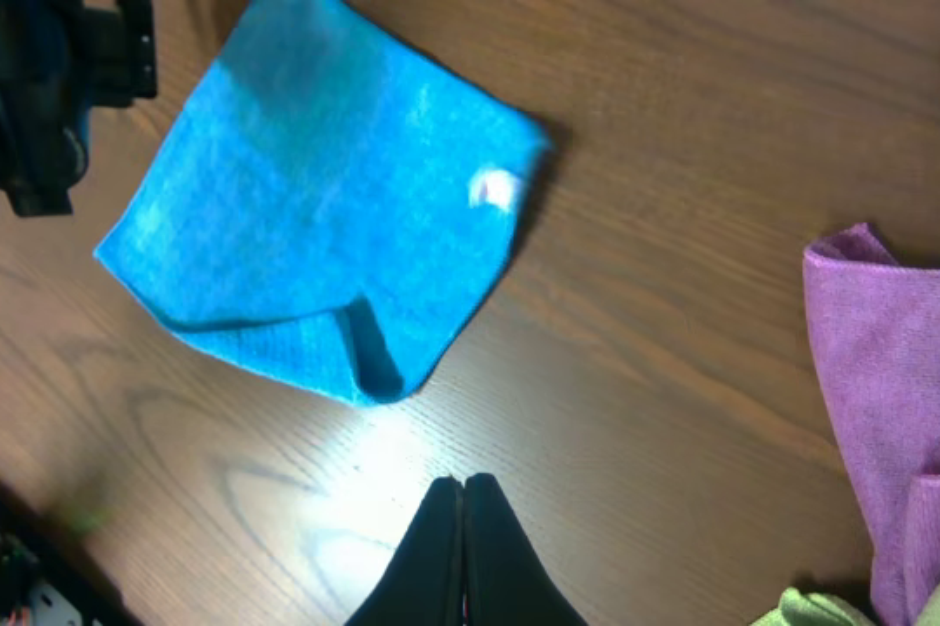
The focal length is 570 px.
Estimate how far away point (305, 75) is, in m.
0.433
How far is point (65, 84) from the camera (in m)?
0.290
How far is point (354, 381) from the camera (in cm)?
39.2
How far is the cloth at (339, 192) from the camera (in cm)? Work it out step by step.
Physical size ≈ 26.5 cm
Opposite edges: (235, 362), (423, 58)
Size in the image = √((423 − 235)² + (362 − 58)²) = 357 px
Distance from the camera = focal length × physical size ÷ size in the image = 570 × 26.5 ÷ 357 = 42.3 cm
